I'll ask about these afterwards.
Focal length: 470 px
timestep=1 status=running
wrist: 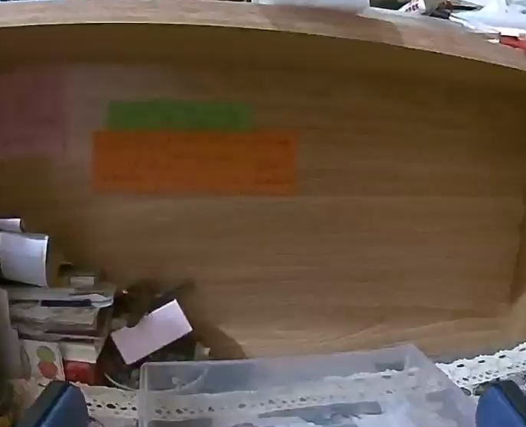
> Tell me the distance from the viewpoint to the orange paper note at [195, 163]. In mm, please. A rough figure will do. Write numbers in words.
four hundred sixty-six millimetres
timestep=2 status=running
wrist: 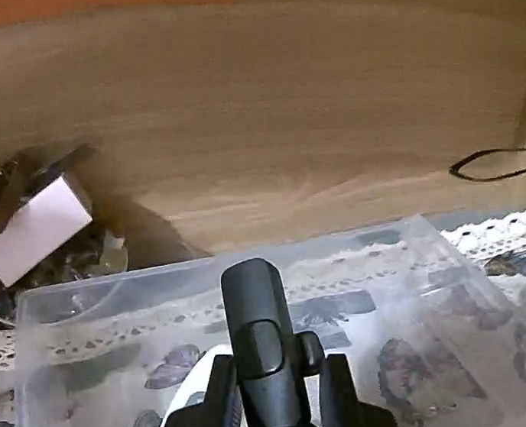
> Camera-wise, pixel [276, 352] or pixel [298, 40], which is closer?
pixel [276, 352]
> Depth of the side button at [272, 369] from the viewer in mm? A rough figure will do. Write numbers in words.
one hundred eight millimetres
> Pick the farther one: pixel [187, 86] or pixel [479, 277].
pixel [187, 86]
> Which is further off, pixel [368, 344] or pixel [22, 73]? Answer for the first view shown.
pixel [368, 344]
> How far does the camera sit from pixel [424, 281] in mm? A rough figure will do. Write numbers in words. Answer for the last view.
three hundred fifty-eight millimetres
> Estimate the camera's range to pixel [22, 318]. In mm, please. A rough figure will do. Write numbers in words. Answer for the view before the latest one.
three hundred thirty-seven millimetres
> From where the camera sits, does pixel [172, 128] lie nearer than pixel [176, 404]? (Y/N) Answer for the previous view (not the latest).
N
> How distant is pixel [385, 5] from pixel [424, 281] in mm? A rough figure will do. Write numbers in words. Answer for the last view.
two hundred twenty-four millimetres
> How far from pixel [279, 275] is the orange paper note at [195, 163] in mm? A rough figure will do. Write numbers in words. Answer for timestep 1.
one hundred fifty millimetres
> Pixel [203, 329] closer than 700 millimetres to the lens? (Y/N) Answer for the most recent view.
Y
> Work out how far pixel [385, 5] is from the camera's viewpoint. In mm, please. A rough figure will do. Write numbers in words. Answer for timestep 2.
three hundred forty-one millimetres
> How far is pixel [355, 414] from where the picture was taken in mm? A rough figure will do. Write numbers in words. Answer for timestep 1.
four hundred twenty-eight millimetres
